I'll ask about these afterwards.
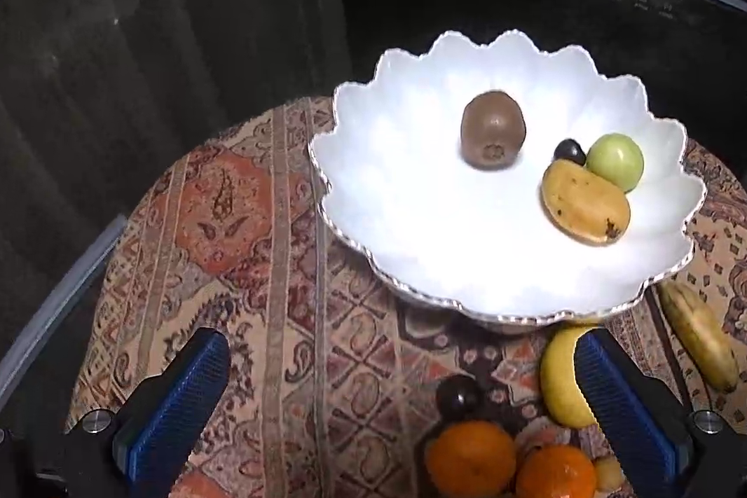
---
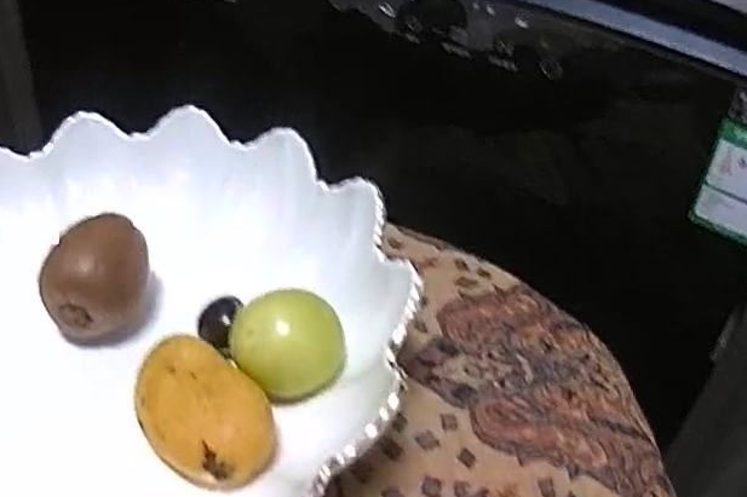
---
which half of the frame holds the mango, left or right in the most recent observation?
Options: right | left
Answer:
left
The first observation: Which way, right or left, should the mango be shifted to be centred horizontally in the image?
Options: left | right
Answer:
left
